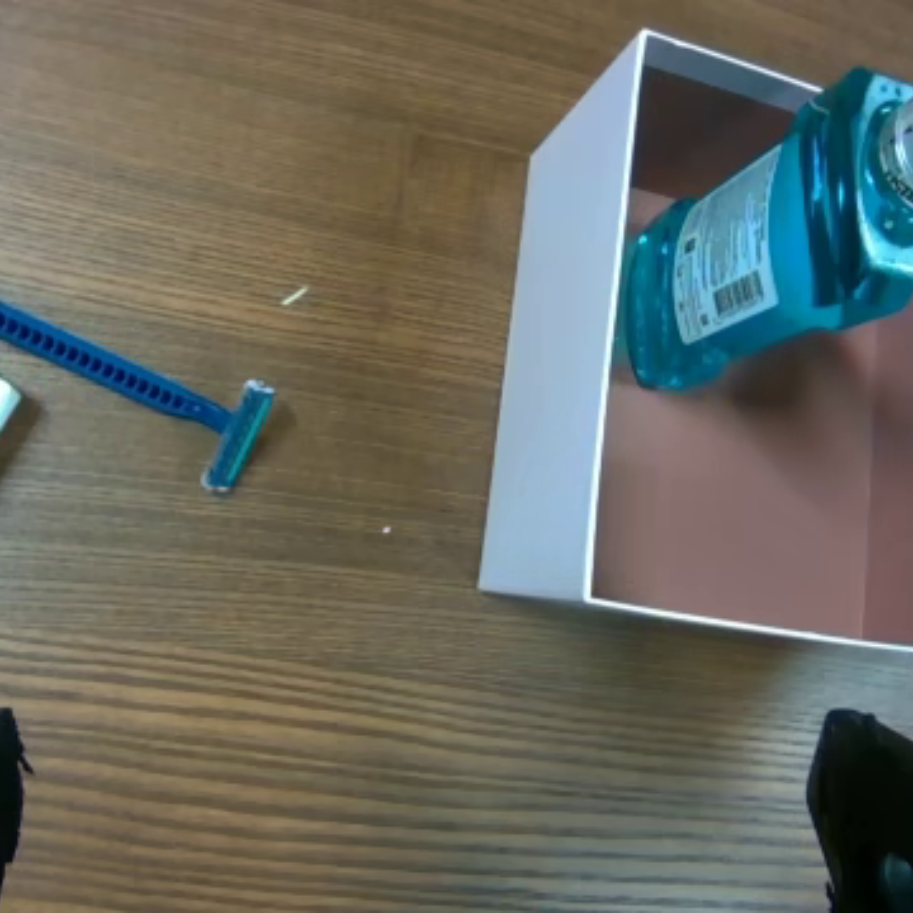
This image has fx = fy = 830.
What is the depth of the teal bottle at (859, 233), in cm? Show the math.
True span ≈ 6.3 cm
Endpoints: (787, 137), (907, 297)
Span in pixels = √((907 - 787)² + (297 - 137)²) = 200 px
Depth = focal length · true span / span in pixels = 830 · 6.3 / 200 = 26.1 cm
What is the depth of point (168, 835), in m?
0.288
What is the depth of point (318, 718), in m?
0.306
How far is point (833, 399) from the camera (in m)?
0.384
